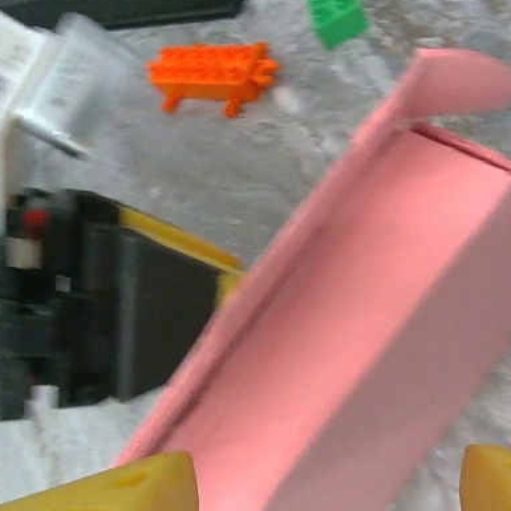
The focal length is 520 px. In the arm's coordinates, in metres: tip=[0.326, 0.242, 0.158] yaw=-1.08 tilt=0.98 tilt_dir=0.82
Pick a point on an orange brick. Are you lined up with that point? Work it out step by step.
Orange brick: pixel (213, 77)
Where the gripper would land if it went straight down: (482, 505)
Gap right in the picture ~ -0.134 m
Gap up in the picture ~ 0.271 m
Picture right, in the arm's axes = (cos(yaw), sin(yaw)) = (cos(-1.08), sin(-1.08)) = (0.471, -0.882)
Picture up, in the arm's axes = (-sin(yaw), cos(yaw)) = (0.882, 0.471)
Move = gap right * picture right + gap up * picture up = -0.134 * (0.471, -0.882) + 0.271 * (0.882, 0.471) = (0.176, 0.246) m
New position = tip + move = (0.326, 0.242) + (0.176, 0.246) = (0.502, 0.488) m
Length of the move = sqrt(0.176**2 + 0.246**2) = 0.302 m
Lined up (within 0.02 m)? 0.302 >= 0.02, so no
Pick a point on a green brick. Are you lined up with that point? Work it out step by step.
Green brick: pixel (335, 4)
Where the gripper would land if it went straight down: (482, 505)
Gap right in the picture ~ -0.042 m
Gap up in the picture ~ 0.289 m
Picture right, in the arm's axes = (cos(yaw), sin(yaw)) = (cos(-1.08), sin(-1.08)) = (0.471, -0.882)
Picture up, in the arm's axes = (-sin(yaw), cos(yaw)) = (0.882, 0.471)
Move = gap right * picture right + gap up * picture up = -0.042 * (0.471, -0.882) + 0.289 * (0.882, 0.471) = (0.235, 0.173) m
New position = tip + move = (0.326, 0.242) + (0.235, 0.173) = (0.561, 0.415) m
Length of the move = sqrt(0.235**2 + 0.173**2) = 0.292 m
Lined up (within 0.02 m)? 0.292 >= 0.02, so no
